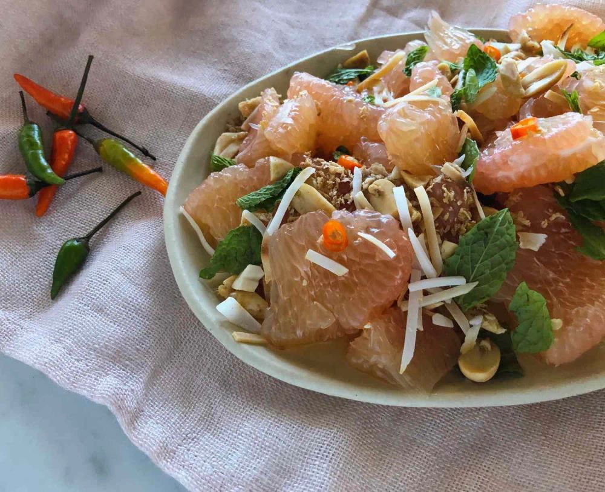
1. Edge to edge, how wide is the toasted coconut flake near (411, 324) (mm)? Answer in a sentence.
The real width of the toasted coconut flake near (411, 324) is roughly 4mm.
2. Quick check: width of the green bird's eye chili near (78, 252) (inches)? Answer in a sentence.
The physical width of the green bird's eye chili near (78, 252) comes out to 0.5in.
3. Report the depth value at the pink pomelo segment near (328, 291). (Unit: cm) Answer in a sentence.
The z-distance from the camera to the pink pomelo segment near (328, 291) is 27.0cm.
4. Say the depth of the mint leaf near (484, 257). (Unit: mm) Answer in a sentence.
In this image, the depth of the mint leaf near (484, 257) is roughly 265mm.
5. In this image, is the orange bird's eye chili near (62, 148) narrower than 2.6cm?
yes
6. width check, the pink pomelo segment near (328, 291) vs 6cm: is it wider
no
